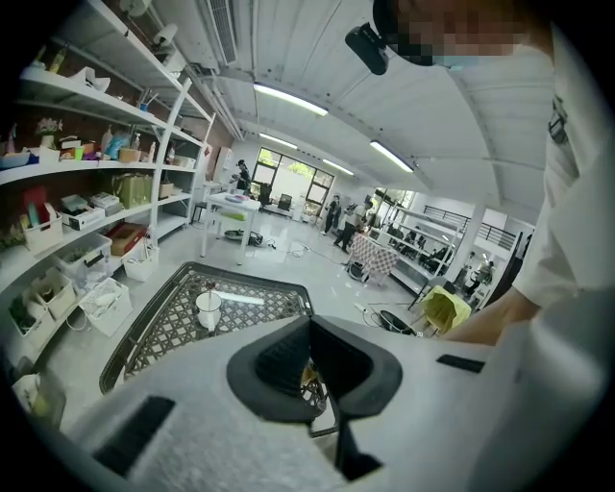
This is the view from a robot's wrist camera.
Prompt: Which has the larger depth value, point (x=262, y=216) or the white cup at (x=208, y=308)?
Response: point (x=262, y=216)

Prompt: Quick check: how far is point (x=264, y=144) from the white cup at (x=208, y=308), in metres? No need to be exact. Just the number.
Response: 5.89

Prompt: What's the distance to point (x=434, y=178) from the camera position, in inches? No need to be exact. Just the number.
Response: 112

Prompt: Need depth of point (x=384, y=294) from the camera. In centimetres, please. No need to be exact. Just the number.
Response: 251

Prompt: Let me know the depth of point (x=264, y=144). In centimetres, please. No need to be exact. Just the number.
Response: 458

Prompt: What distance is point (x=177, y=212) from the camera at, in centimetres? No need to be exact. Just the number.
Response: 201

